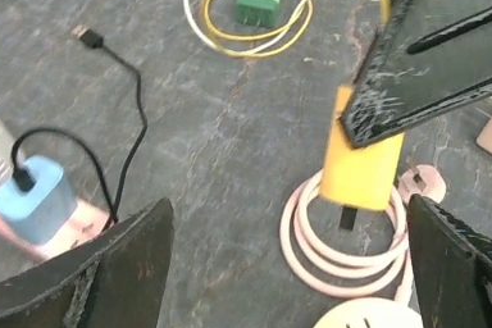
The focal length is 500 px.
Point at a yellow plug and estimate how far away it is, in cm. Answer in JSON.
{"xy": [359, 176], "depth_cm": 18.0}
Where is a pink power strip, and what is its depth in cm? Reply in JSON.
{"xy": [89, 218], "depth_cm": 34.2}
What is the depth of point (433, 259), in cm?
12.1
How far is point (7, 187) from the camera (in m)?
0.301
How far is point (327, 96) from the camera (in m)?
0.467
